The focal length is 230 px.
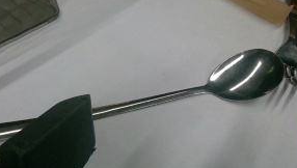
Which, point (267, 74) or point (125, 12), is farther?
point (125, 12)

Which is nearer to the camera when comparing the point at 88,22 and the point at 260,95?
the point at 260,95

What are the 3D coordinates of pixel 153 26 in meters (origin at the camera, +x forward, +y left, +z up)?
(0.190, -0.004, 0.048)

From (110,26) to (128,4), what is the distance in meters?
0.033

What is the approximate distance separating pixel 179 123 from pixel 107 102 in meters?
0.047

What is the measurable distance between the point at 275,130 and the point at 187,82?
0.066 metres

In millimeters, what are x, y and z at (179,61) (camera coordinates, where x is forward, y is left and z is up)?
(168, -23, 17)

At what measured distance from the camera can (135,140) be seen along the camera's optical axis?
0.131 metres

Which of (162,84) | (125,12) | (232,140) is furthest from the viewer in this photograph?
(125,12)

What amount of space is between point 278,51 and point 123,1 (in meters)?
0.141

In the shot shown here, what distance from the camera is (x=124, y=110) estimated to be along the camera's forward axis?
0.142 m

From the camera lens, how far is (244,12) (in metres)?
0.208

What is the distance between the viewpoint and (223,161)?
124mm

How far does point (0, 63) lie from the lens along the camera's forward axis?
0.162 meters

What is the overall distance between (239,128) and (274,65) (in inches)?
1.89

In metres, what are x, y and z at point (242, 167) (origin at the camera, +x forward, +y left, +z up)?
(0.122, -0.053, -0.048)

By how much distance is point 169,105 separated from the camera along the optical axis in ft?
0.476

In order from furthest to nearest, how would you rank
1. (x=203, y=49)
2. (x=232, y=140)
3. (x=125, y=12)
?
(x=125, y=12), (x=203, y=49), (x=232, y=140)

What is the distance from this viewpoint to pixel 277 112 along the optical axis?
143 mm

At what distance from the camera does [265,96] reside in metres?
0.151

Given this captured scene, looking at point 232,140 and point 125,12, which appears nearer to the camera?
point 232,140

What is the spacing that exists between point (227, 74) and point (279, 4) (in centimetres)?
10.0

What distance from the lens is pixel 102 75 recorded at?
0.519 ft
